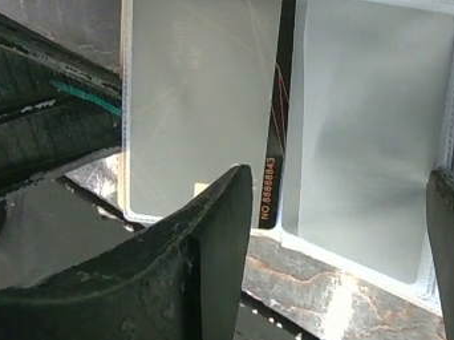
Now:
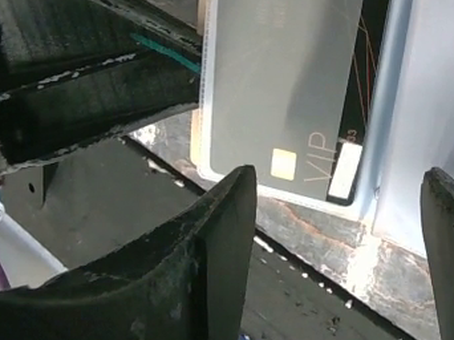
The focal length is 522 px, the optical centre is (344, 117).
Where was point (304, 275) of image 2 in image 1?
[254, 311]
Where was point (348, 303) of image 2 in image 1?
[298, 336]
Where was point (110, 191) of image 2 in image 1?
[60, 242]
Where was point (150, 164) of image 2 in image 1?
[100, 210]
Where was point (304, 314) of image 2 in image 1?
out of view
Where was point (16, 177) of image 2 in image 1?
out of view
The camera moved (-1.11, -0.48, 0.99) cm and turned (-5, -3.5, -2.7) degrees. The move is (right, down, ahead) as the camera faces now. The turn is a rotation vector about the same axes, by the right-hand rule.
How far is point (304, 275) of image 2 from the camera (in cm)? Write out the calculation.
Same point in image 1: (254, 311)
Lens distortion: small
With the camera's turn undone = (254, 311) rotated by (5, 3.5, 2.7) degrees = (281, 256)
Shift in x = 281 - 304 = -23 px
Pixels from centre = 281 - 344 = -63 px
Depth = (focal length * move right - pixels from centre * move ahead) / shift = (522 * (-1.11) - (-63) * 0.99) / (-23) = (-579.42 - (-62.37)) / (-23) = -517.05 / (-23) = 22.5 cm
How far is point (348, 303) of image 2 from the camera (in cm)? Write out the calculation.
Same point in image 1: (298, 336)
Lens distortion: small
With the camera's turn undone = (298, 336) rotated by (5, 3.5, 2.7) degrees = (322, 282)
Shift in x = 322 - 348 = -26 px
Pixels from centre = 322 - 344 = -22 px
Depth = (focal length * move right - pixels from centre * move ahead) / shift = (522 * (-1.11) - (-22) * 0.99) / (-26) = (-579.42 - (-21.78)) / (-26) = -557.64 / (-26) = 21.4 cm
